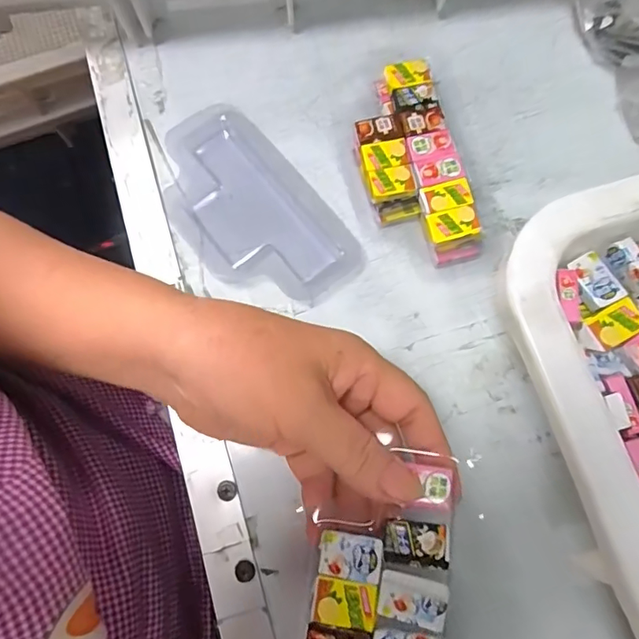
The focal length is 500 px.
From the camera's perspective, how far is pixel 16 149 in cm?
63.6

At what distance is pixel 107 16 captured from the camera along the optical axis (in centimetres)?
33.8

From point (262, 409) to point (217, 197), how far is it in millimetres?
164

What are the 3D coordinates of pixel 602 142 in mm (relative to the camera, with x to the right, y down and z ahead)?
(178, -111, 316)

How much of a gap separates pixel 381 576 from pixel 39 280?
0.620 ft

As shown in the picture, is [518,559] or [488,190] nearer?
[518,559]

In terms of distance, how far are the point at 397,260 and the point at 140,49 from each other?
8.81 inches

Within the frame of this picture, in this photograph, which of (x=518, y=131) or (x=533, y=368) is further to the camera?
(x=518, y=131)

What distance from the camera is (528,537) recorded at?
0.829ft

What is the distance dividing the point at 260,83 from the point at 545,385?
0.26 metres

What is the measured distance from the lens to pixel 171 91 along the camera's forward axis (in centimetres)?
32.8

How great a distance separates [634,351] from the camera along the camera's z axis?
223mm

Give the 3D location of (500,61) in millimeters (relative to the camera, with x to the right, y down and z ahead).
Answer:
(118, -169, 331)

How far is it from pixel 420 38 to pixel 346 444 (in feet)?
0.91

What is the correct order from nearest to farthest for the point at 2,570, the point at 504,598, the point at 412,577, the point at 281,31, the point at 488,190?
the point at 2,570 → the point at 412,577 → the point at 504,598 → the point at 488,190 → the point at 281,31

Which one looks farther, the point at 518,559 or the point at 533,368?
the point at 518,559

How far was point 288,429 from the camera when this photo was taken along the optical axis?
0.632ft

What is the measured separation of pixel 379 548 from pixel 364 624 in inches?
1.09

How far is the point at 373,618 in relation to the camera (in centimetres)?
19.6

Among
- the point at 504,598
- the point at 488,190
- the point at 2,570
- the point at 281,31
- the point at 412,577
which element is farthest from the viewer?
the point at 281,31

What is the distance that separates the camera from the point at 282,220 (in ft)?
0.99

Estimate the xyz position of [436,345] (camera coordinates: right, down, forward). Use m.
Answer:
(0.065, 0.015, 0.280)

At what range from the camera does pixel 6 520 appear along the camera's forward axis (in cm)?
17.5
